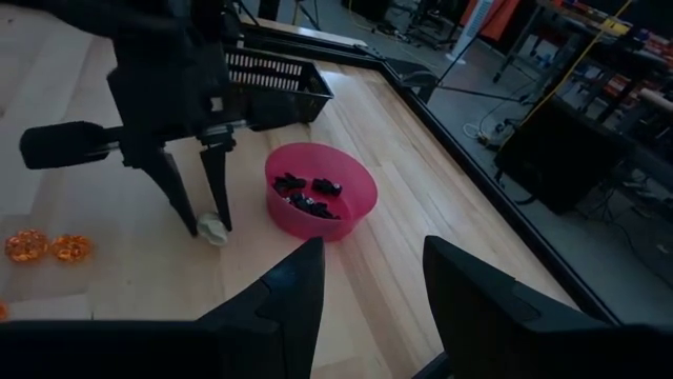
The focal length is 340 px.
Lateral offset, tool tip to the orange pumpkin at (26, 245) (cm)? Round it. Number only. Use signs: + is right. -24
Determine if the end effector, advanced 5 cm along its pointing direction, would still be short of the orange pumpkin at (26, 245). Yep.
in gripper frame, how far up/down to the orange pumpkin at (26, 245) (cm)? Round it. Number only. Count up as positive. -7
